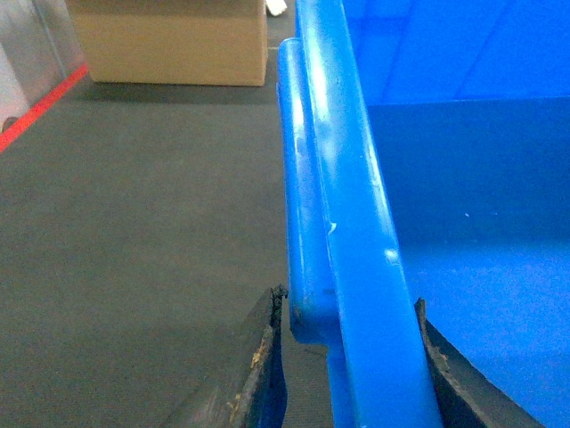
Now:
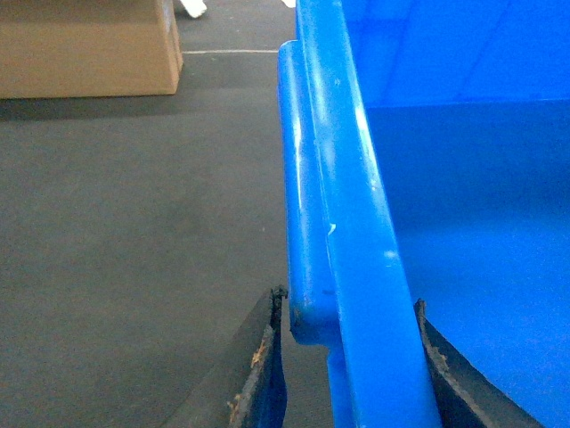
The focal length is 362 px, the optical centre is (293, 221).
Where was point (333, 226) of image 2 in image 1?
moved
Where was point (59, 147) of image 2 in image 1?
[165, 127]
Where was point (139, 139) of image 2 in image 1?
[235, 124]
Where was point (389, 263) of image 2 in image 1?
moved
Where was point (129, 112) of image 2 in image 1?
[224, 100]
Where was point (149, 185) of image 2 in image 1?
[248, 165]
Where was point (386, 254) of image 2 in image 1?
moved
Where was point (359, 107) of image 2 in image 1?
moved
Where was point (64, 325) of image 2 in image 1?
[186, 278]
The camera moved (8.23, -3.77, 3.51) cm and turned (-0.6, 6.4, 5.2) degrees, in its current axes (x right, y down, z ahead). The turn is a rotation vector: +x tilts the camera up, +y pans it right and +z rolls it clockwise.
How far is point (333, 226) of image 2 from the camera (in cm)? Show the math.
Same point in image 1: it moved, so can't triangulate
Estimated depth ≈ 8.0 cm
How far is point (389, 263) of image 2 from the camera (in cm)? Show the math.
Same point in image 1: it moved, so can't triangulate
Estimated depth ≈ 7.5 cm
